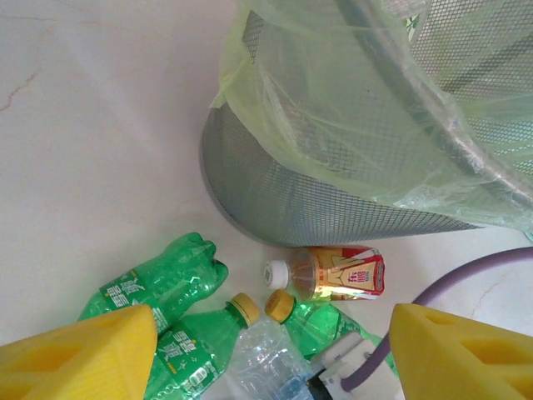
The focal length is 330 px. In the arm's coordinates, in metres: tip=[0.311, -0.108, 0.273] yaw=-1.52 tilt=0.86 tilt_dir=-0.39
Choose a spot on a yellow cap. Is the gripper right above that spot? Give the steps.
Yellow cap: pixel (280, 304)
Going straight down, the gripper lands at: (165, 310)
Gap right in the picture ≈ 0.112 m
Gap up in the picture ≈ 0.003 m
Picture right, in the arm's axes = (cos(yaw), sin(yaw)) = (cos(-1.52), sin(-1.52)) = (0.051, -0.999)
Picture up, in the arm's axes = (-sin(yaw), cos(yaw)) = (0.999, 0.051)
Move = gap right × picture right + gap up × picture up = 0.112 × (0.051, -0.999) + 0.003 × (0.999, 0.051) = (0.009, -0.112) m
Target = tip + move = (0.311, -0.108) + (0.009, -0.112) = (0.320, -0.220) m
Distance to move = √(0.009² + (-0.112)²) = 0.112 m
Lined up (within 0.02 m)? 0.112 ≥ 0.02, so no
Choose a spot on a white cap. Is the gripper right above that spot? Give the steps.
White cap: pixel (276, 270)
Going straight down, the gripper lands at: (165, 310)
Gap right in the picture ≈ 0.109 m
Gap up in the picture ≈ 0.037 m
Picture right, in the arm's axes = (cos(yaw), sin(yaw)) = (cos(-1.52), sin(-1.52)) = (0.051, -0.999)
Picture up, in the arm's axes = (-sin(yaw), cos(yaw)) = (0.999, 0.051)
Move = gap right × picture right + gap up × picture up = 0.109 × (0.051, -0.999) + 0.037 × (0.999, 0.051) = (0.043, -0.107) m
Target = tip + move = (0.311, -0.108) + (0.043, -0.107) = (0.354, -0.215) m
Distance to move = √(0.043² + (-0.107)²) = 0.115 m
Lined up (within 0.02 m)? 0.115 ≥ 0.02, so no
